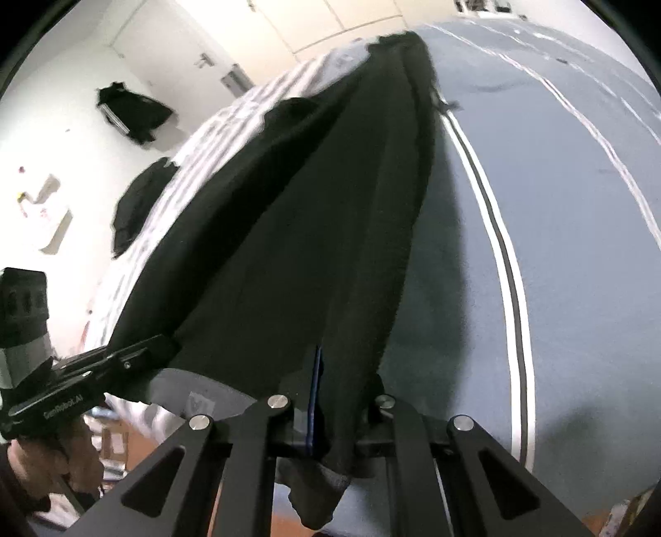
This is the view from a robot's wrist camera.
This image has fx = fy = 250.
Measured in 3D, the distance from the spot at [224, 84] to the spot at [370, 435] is 8.8 feet.
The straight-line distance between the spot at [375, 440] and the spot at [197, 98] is 9.7 feet.
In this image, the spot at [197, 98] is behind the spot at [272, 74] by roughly 1.7 feet.
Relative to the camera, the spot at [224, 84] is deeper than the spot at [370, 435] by 5.3 feet.
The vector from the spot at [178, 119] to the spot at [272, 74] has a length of 5.1 feet.
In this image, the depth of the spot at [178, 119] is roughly 6.8 feet.
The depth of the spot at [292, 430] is 0.2 feet.
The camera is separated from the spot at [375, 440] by 0.2 feet.
